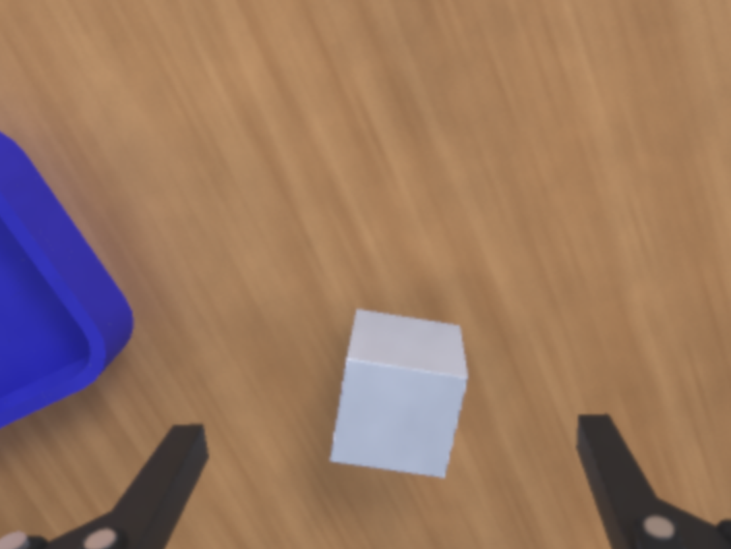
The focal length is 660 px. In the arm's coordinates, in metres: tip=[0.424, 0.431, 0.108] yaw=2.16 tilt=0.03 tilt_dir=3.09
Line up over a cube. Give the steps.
Cube: at (400, 394)
Going straight down, the gripper lands at: (398, 300)
Gap right in the picture ≈ 0.001 m
Gap up in the picture ≈ -0.015 m
Picture right, in the arm's axes = (cos(yaw), sin(yaw)) = (cos(2.16), sin(2.16)) = (-0.556, 0.831)
Picture up, in the arm's axes = (-sin(yaw), cos(yaw)) = (-0.831, -0.556)
Move = gap right · picture right + gap up · picture up = 0.001 · (-0.556, 0.831) + (-0.015) · (-0.831, -0.556) = (0.012, 0.009) m
Goal = tip + move = (0.424, 0.431) + (0.012, 0.009) = (0.436, 0.440) m
Length of the move = √(0.012² + 0.009²) = 0.015 m
Lined up before the move (within 0.02 m)? 0.015 < 0.02, so yes
